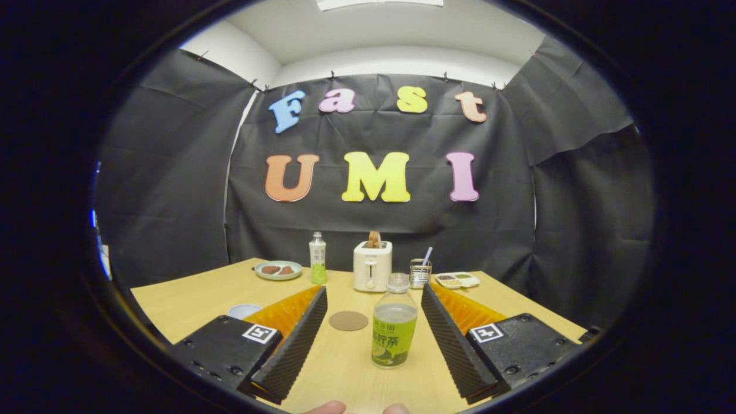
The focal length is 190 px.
### please estimate depth for the pale cup at (244, 311)
approximately 0.263 metres

### Estimate the camera's range to the round brown coaster at (348, 320).
approximately 0.384 metres

### In this photo, does the white toaster at (373, 265) lie less than 1 metre from the point the shot was taken from?
yep

### Kindly provide the distance between the bottle at (394, 322) and the pale cup at (244, 311).
approximately 0.309 metres

### is the plate at (278, 270) behind the bottle at (394, 322) depth-wise
yep

### the spot at (452, 168) or the tray at (457, 280) nearer to camera
the tray at (457, 280)

### How far away does the spot at (484, 172) sit from the point where this was shot?
approximately 0.803 metres

### Which has more distance from the camera: the spot at (287, 293) or the spot at (526, 165)?
the spot at (526, 165)

